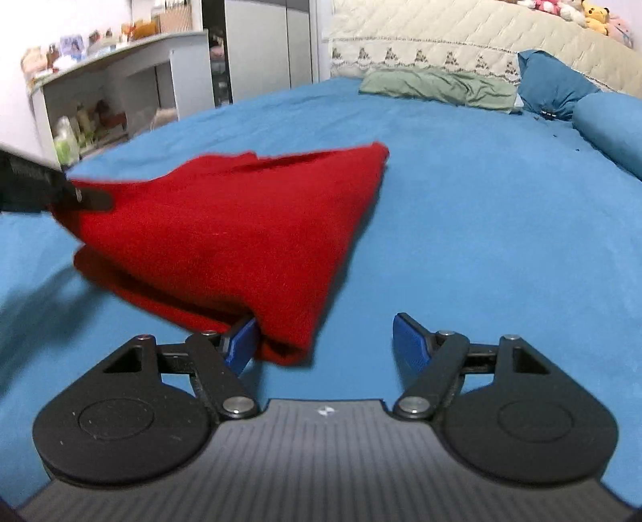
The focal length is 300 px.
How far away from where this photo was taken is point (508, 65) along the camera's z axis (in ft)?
3.19

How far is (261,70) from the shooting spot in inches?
49.27

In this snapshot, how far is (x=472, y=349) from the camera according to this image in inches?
3.22

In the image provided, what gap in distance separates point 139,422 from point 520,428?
0.08m

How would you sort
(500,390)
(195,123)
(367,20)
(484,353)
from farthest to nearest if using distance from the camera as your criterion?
(367,20) > (195,123) > (484,353) > (500,390)

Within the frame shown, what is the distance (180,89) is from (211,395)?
3.378ft

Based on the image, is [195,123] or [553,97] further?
[553,97]

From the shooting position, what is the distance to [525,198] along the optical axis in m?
0.25

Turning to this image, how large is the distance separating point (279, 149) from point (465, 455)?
387mm

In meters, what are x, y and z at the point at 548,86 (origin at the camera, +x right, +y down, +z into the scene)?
(0.944, -0.715, 0.843)

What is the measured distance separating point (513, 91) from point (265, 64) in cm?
115.0

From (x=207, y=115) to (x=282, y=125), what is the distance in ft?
0.85

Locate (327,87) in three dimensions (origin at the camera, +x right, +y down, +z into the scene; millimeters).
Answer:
(6, -721, 1136)

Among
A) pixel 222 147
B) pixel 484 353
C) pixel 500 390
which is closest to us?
pixel 500 390

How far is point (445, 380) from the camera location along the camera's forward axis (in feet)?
0.21

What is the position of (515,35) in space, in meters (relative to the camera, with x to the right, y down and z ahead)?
(0.890, -1.033, 0.885)

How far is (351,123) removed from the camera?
0.52 metres

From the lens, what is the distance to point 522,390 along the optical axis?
0.05 metres

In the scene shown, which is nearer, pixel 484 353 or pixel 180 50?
pixel 484 353

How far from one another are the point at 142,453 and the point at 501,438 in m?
0.07

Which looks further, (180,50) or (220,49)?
(220,49)

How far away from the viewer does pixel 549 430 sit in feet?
0.13

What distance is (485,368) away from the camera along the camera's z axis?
0.08m
